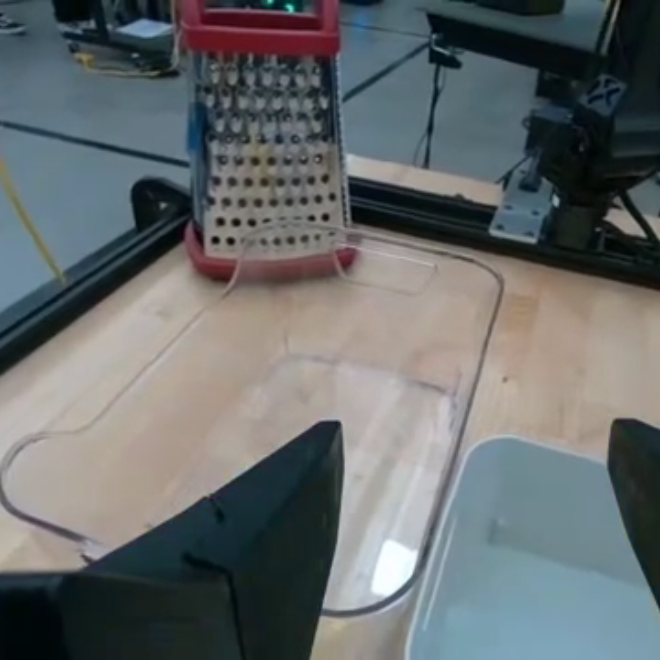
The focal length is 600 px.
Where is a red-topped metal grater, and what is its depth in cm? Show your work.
Position in the image: (263, 136)
Opposite edges: (187, 140), (339, 135)
Size in the image = √((339 - 187)² + (140 - 135)²) = 152 px
Actual size ≈ 11.9 cm
Distance from the camera = focal length × actual size / size in the image = 600 × 11.9 / 152 = 47.0 cm
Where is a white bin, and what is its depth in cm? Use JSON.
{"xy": [541, 549], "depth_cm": 33.2}
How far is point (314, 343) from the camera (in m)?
0.470
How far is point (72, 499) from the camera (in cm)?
33.8
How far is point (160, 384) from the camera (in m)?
0.418
